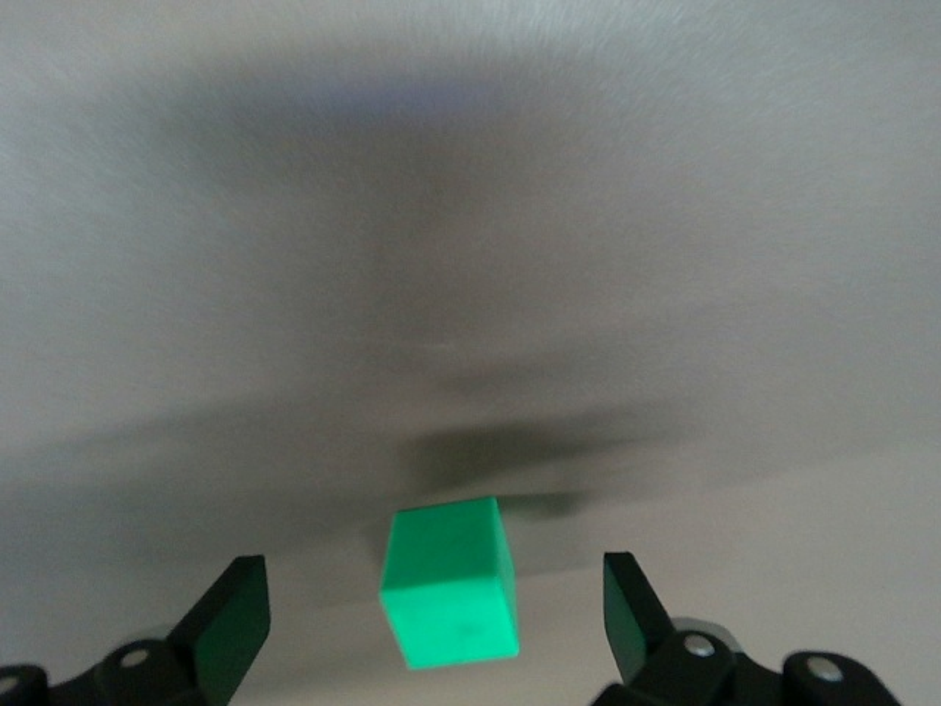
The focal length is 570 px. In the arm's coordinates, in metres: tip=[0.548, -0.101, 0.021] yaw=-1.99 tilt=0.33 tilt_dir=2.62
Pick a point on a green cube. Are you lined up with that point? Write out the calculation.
Green cube: at (449, 580)
Spot straight below the gripper: (436, 561)
Offset right in the picture ≈ 0.004 m
Offset up in the picture ≈ -0.002 m
Picture right, in the arm's axes = (cos(yaw), sin(yaw)) = (cos(-1.99), sin(-1.99)) = (-0.407, -0.913)
Picture up, in the arm's axes = (-sin(yaw), cos(yaw)) = (0.913, -0.407)
Move = offset right × picture right + offset up × picture up = 0.004 × (-0.407, -0.913) + (-0.002) × (0.913, -0.407) = (-0.003, -0.003) m
Target = tip + move = (0.548, -0.101) + (-0.003, -0.003) = (0.545, -0.104) m
Distance to move = √((-0.003)² + (-0.003)²) = 0.004 m
Lined up (within 0.02 m)? 0.004 < 0.02, so yes
